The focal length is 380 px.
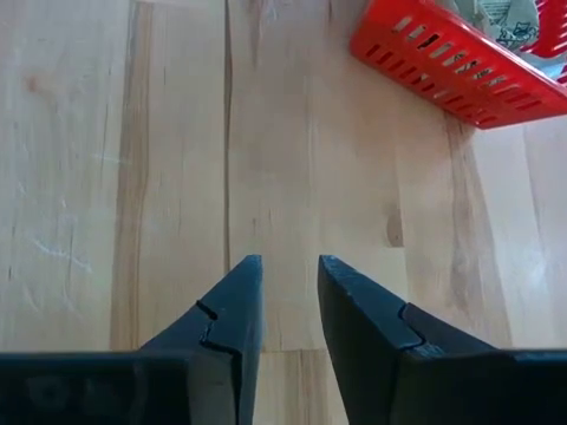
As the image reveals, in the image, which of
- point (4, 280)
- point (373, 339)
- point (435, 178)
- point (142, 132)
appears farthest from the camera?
point (435, 178)

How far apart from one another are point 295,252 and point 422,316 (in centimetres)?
9.9

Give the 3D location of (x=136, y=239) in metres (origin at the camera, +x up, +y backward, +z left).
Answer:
(-0.010, -0.149, 0.058)

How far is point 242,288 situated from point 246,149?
0.100 metres

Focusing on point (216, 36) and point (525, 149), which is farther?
point (525, 149)

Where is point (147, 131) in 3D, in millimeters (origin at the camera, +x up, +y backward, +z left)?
(34, -158, 57)

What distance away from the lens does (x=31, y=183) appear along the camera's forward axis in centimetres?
14.0

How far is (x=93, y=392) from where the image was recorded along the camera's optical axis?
3.4cm

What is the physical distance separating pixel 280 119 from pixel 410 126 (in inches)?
2.81

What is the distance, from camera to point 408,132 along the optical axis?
0.202 m

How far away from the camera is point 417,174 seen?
0.199m

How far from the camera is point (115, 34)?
162 millimetres

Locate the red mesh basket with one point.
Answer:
(477, 71)

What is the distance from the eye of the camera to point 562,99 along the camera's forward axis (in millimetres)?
162

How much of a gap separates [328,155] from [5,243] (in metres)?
0.138

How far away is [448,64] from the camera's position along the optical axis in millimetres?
172

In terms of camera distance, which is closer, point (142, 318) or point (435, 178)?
point (142, 318)

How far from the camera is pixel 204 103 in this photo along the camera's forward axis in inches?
6.66
